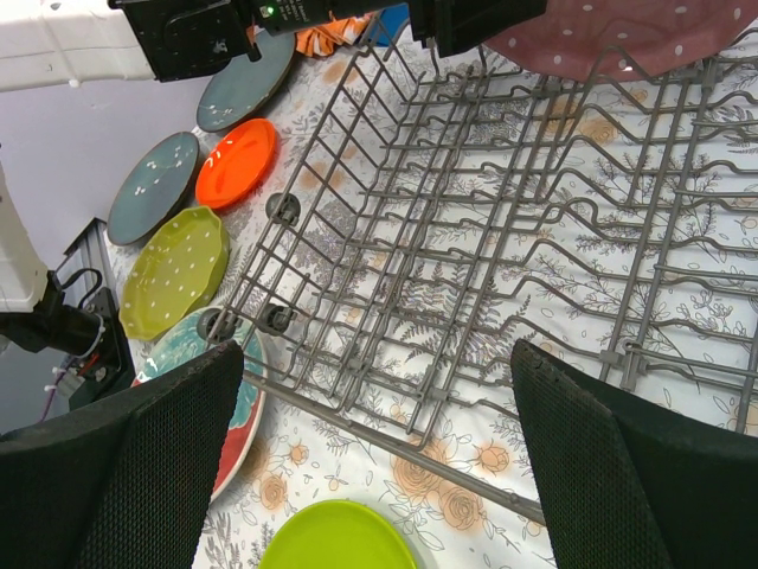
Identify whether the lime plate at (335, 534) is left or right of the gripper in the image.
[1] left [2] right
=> 1
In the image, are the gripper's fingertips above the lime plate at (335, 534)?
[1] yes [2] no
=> 1
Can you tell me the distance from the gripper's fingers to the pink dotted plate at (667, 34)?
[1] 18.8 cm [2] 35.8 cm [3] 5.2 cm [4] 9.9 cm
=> 2
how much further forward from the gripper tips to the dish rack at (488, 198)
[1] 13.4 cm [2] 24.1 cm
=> 2
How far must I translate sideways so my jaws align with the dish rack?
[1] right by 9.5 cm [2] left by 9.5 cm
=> 1
